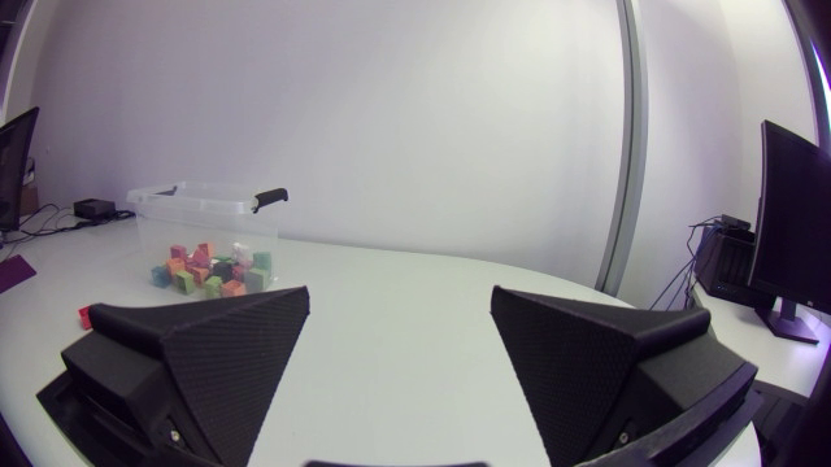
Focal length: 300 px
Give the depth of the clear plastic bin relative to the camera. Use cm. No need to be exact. 37
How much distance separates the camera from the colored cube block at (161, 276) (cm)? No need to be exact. 39
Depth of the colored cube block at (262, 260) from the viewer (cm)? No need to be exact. 46
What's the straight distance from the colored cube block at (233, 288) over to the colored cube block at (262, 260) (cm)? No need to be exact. 8
